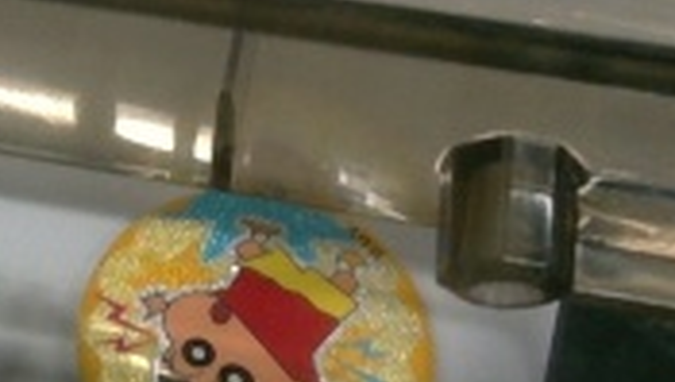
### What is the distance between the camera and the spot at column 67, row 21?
2.3in

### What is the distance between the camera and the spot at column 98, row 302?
3.9in

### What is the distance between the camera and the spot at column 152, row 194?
4.5in

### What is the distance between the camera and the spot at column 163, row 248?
4.1in

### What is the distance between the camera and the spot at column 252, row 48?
2.4in

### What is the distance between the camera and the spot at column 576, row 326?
3.4in

